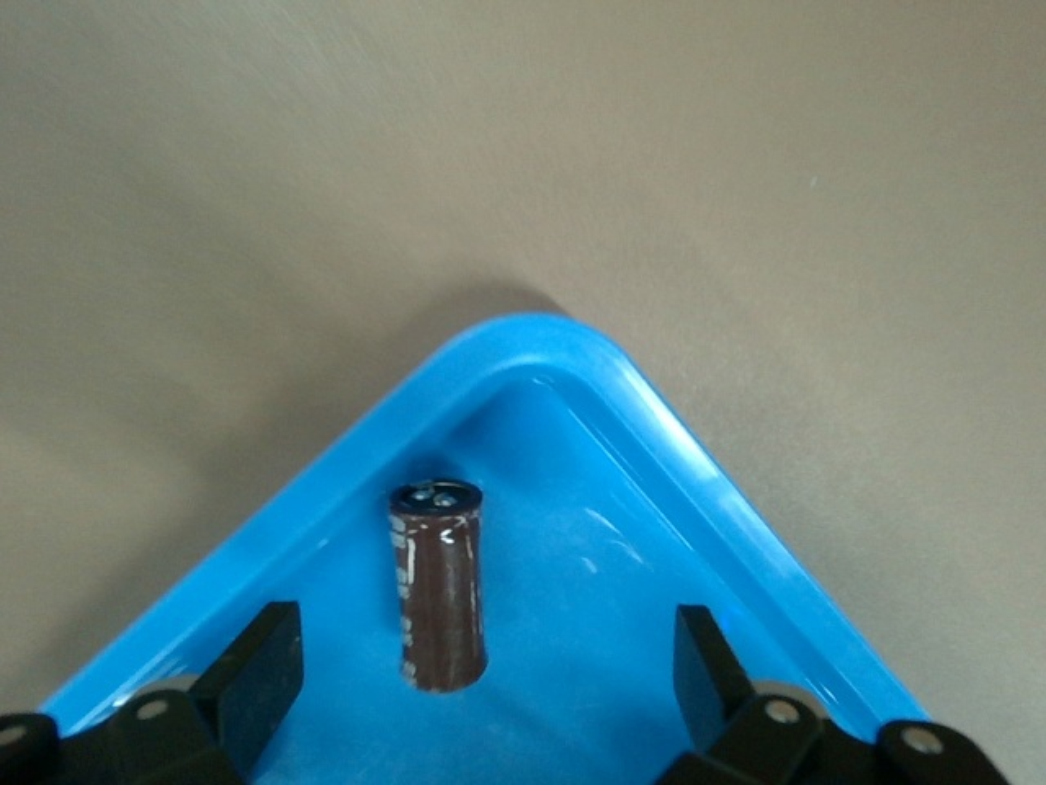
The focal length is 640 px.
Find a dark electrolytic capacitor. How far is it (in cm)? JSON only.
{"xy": [438, 583], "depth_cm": 18.1}
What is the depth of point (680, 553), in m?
0.220
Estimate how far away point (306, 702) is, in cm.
22.5
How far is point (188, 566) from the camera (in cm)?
21.2
